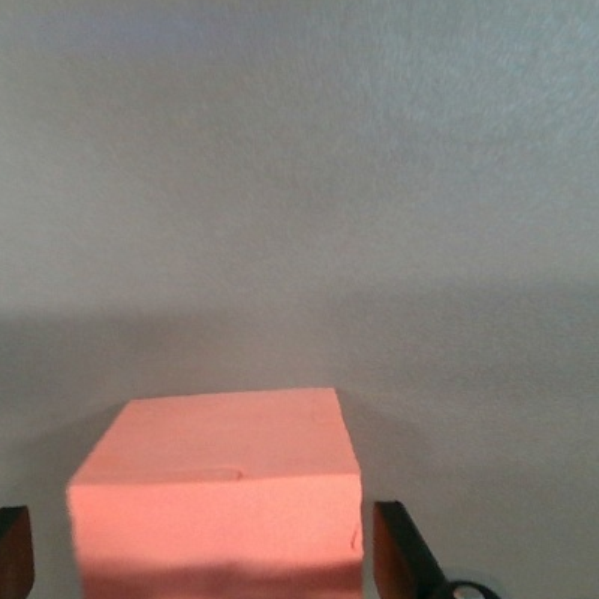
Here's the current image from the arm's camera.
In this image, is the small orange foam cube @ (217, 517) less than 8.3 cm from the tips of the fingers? Yes
